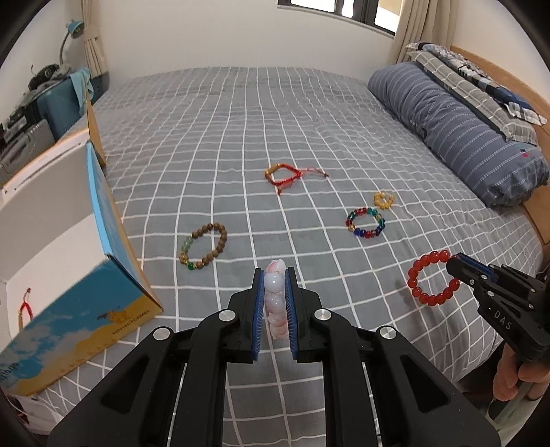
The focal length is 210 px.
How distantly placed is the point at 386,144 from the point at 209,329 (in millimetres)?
665

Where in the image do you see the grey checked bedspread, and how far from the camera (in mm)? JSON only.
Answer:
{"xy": [241, 144], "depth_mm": 436}

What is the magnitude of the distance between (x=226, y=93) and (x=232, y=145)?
0.45 m

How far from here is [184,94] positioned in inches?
26.97

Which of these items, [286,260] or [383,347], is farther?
[286,260]

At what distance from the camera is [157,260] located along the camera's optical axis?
0.23 meters

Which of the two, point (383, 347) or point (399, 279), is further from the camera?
point (399, 279)

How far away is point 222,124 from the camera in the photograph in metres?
0.51

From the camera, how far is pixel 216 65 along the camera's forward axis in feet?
2.80

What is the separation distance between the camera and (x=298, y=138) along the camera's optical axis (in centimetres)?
48.1

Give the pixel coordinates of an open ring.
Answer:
(433, 278)

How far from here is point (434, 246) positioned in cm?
28.9

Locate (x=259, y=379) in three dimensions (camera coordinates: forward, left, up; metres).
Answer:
(0.163, 0.013, -0.147)

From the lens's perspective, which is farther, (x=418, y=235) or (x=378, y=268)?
(x=418, y=235)

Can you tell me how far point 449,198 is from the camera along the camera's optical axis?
14.83 inches

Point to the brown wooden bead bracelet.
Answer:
[204,246]

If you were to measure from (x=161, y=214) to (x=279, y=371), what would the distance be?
0.834ft

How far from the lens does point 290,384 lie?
0.526ft

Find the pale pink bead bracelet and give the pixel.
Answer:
(275,295)

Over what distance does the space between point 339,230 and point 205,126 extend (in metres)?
0.43

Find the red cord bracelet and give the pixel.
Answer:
(283, 174)

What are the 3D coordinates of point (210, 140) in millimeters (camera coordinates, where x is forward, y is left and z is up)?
(439, 143, 193)
